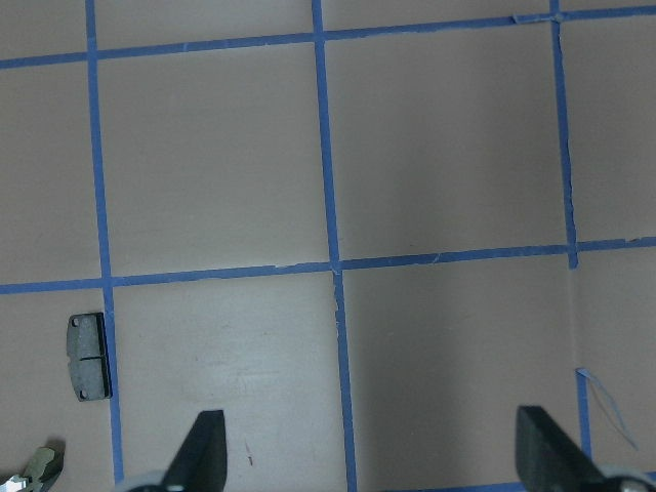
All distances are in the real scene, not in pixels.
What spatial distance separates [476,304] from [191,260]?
0.30 m

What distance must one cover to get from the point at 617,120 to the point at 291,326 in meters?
0.40

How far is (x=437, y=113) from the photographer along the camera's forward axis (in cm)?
49.2

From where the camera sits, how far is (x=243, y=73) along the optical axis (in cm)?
49.6

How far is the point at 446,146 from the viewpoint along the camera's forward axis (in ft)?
1.61

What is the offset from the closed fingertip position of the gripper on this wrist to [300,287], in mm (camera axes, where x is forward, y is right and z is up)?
(332, -43, 16)

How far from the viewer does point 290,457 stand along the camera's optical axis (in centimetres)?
49.0

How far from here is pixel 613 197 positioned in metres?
0.49

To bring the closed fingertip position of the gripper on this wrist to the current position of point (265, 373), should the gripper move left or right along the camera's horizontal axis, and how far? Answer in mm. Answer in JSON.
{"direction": "left", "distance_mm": 79}

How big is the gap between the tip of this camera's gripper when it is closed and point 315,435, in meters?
0.36

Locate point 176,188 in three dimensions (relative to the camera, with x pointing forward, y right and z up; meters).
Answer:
(0.496, -0.161, 0.062)

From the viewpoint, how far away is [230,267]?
0.49m

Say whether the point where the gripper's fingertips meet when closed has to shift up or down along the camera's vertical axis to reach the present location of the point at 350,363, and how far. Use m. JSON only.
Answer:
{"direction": "down", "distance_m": 0.062}

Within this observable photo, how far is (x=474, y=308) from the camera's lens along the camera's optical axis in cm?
48.9

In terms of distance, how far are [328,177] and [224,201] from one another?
4.35 inches

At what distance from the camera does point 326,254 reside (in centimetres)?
49.2

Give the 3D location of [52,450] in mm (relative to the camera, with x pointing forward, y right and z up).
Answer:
(478, -281, -205)

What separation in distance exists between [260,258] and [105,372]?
0.647ft

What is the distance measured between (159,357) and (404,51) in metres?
0.41

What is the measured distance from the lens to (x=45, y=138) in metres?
0.50

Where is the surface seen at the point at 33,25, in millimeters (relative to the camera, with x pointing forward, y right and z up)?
(501, -315, 236)

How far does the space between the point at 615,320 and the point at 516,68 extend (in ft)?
0.91
